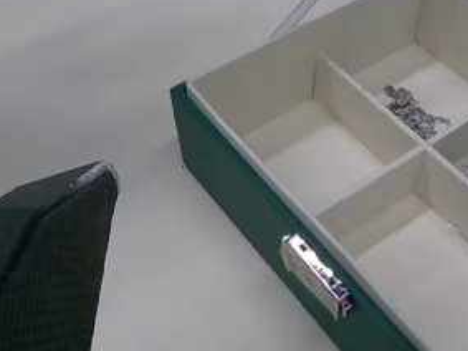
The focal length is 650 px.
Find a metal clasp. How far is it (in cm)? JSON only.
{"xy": [301, 262], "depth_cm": 24.4}
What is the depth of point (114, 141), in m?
0.352
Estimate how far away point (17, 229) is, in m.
0.071
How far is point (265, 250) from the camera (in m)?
0.295
